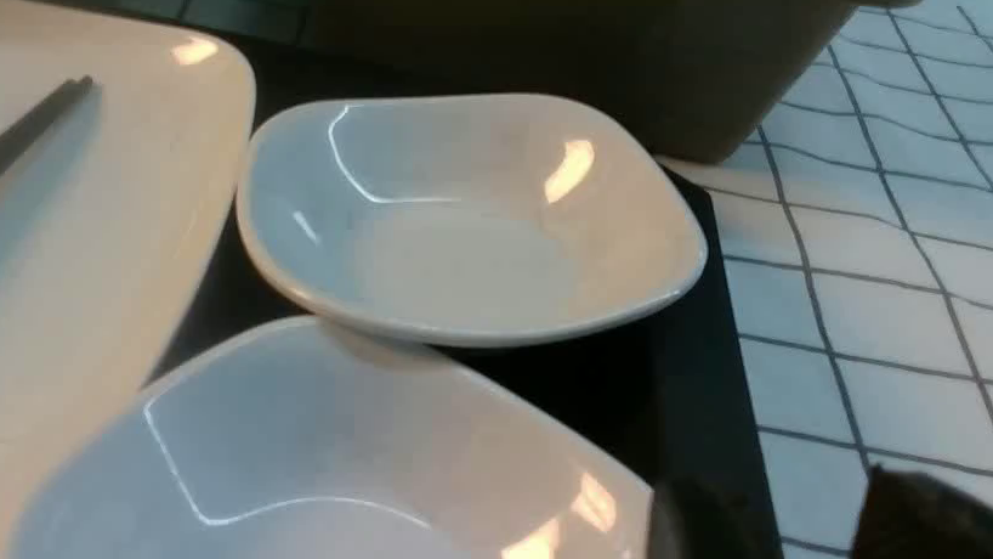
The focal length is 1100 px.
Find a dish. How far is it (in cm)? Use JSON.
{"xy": [474, 220], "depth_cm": 37.6}
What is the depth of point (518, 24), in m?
0.405
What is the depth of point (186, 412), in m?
0.266
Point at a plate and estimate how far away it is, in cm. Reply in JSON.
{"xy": [339, 520], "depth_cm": 27.4}
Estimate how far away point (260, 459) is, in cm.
27.6
